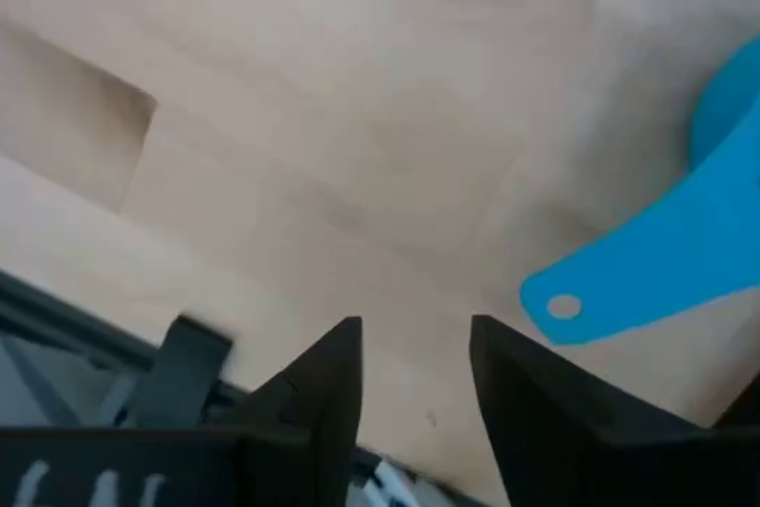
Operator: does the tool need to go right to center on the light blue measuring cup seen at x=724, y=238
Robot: yes
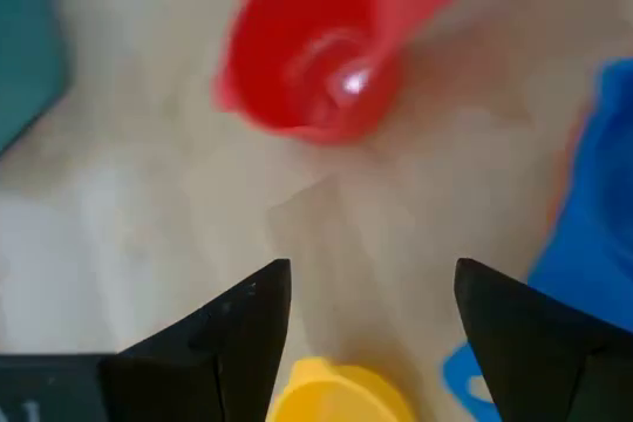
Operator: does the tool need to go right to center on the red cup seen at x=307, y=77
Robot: no
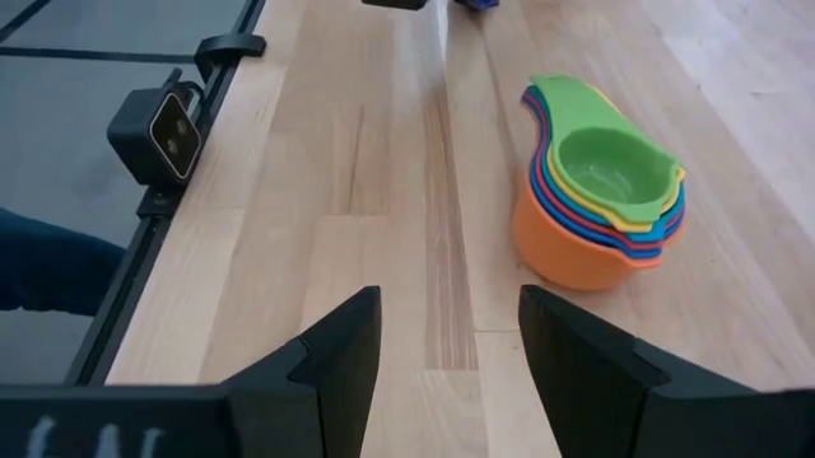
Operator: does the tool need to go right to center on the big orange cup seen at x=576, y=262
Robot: yes
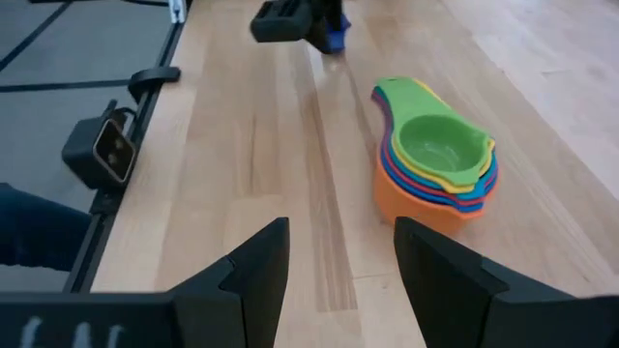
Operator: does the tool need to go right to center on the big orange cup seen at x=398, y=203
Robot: yes
